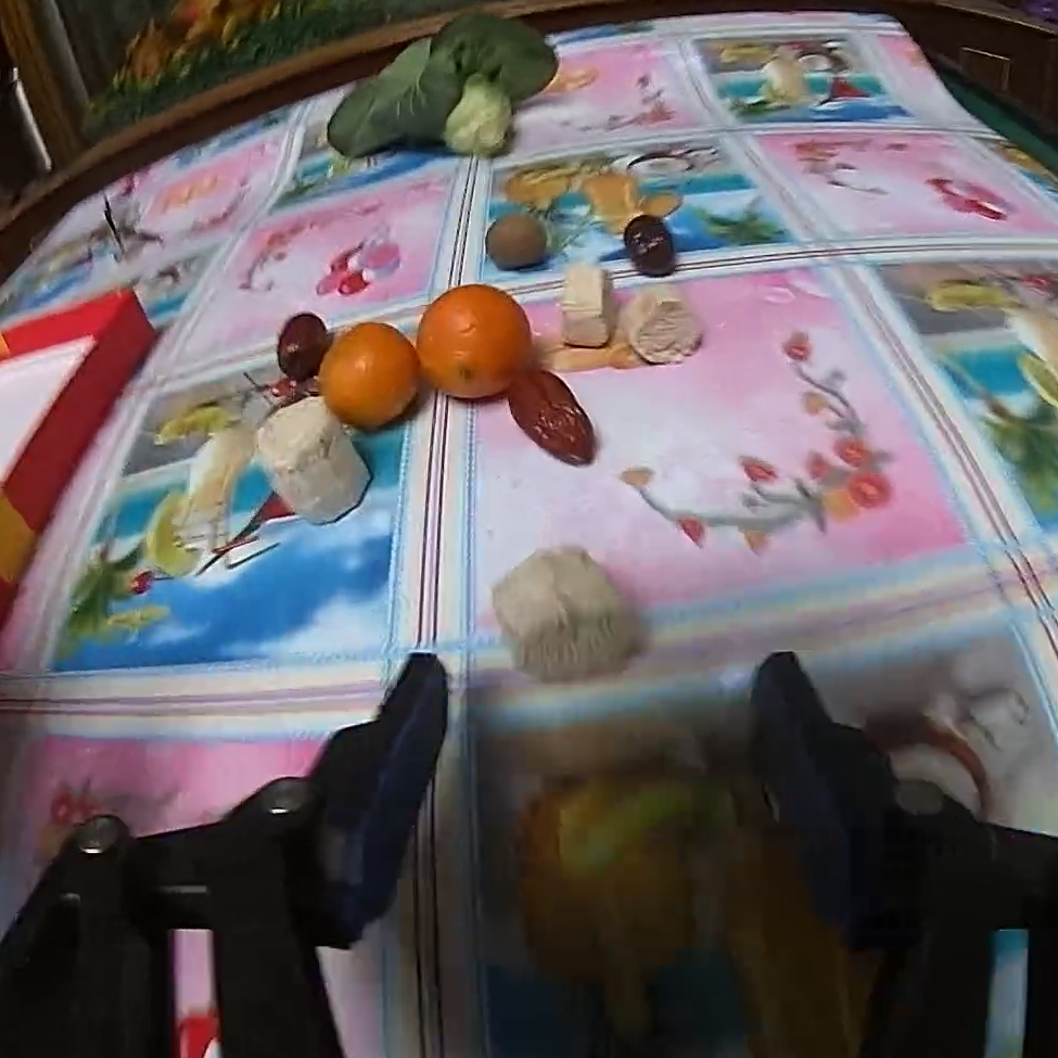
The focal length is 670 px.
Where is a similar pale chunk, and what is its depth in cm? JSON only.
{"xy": [565, 620], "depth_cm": 11.7}
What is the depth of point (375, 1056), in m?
0.08
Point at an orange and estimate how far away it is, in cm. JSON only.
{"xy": [475, 335], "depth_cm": 16.8}
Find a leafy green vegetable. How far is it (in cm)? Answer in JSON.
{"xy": [409, 101], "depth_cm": 31.1}
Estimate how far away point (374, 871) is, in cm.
7.3
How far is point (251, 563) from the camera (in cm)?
16.1
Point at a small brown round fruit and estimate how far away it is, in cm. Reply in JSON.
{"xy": [301, 351], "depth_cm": 20.1}
